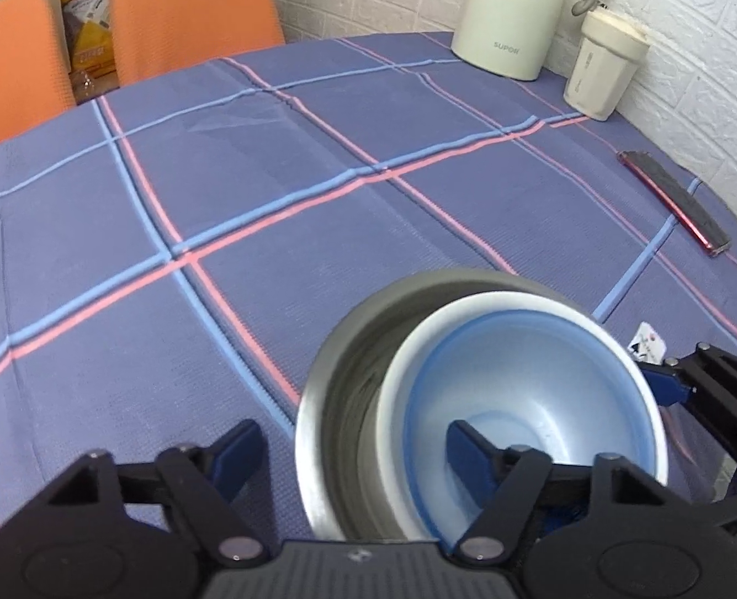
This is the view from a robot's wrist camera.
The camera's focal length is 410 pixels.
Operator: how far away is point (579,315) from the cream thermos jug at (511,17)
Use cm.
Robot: 45.7 centimeters
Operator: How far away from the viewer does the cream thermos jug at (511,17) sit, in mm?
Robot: 402 millimeters
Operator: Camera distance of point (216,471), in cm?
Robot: 9.4 centimeters
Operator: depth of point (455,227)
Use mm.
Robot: 248 millimeters
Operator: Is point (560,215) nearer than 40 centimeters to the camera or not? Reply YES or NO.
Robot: YES
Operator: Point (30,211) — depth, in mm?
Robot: 211 millimeters
